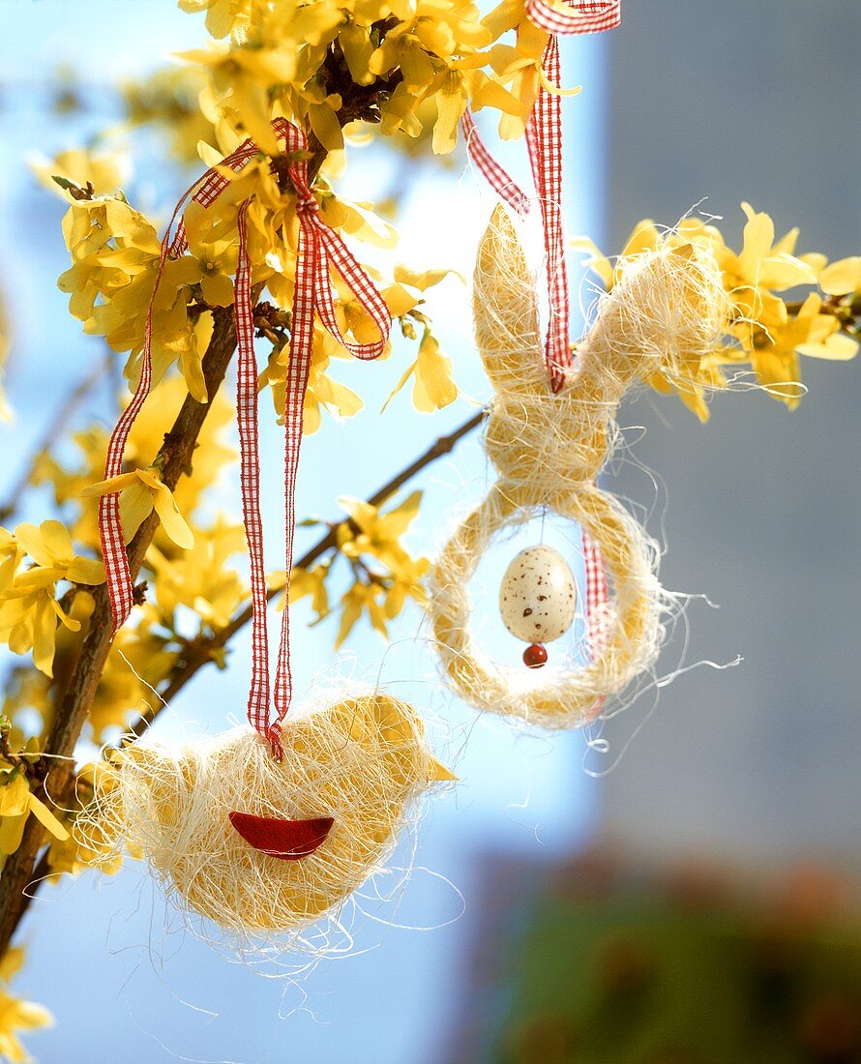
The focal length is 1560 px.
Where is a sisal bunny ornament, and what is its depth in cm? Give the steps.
Pixel: (565, 475)
Edges: (522, 717), (625, 262)
Apparent span = √((625 - 522)² + (717 - 262)²) = 467 px
Real span ≈ 16.1 cm
Depth = focal length · real span / apparent span = 1560 · 16.1 / 467 = 53.8 cm
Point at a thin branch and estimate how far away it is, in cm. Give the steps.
Pixel: (318, 550)
Edges: (127, 735), (481, 410)
Apparent span = √((481 - 127)² + (735 - 410)²) = 481 px
Real span ≈ 17.7 cm
Depth = focal length · real span / apparent span = 1560 · 17.7 / 481 = 57.4 cm
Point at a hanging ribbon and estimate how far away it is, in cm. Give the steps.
Pixel: (296, 384)
Edges: (275, 756), (290, 124)
Apparent span = √((290 - 275)² + (756 - 124)²) = 632 px
Real span ≈ 20.0 cm
Depth = focal length · real span / apparent span = 1560 · 20.0 / 632 = 49.4 cm
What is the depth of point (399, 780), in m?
0.50
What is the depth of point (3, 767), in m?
0.51
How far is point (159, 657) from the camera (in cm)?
56.3
